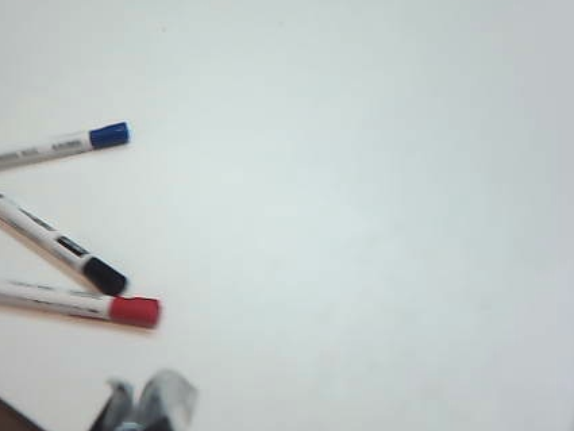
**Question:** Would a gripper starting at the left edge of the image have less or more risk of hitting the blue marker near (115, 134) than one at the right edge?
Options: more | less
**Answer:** more

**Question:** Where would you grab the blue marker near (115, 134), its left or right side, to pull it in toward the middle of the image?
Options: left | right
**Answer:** right

